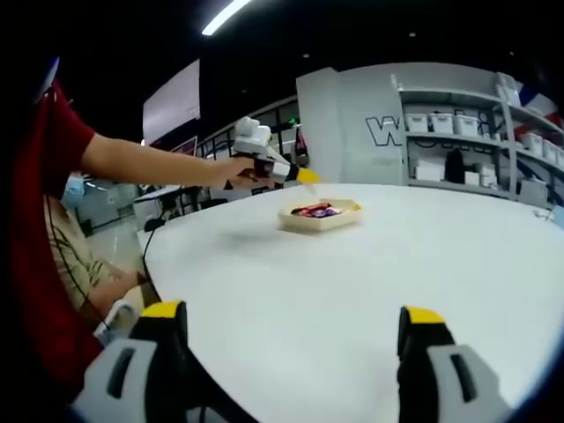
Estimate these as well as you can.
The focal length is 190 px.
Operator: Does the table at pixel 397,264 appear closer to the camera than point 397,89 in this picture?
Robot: Yes.
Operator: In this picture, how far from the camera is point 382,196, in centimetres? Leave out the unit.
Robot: 71.0
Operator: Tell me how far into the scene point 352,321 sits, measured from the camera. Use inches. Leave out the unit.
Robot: 5.6
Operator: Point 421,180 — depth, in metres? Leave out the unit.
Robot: 1.711
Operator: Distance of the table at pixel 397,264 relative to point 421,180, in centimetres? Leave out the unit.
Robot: 209.1
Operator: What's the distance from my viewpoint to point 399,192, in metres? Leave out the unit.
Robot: 0.765
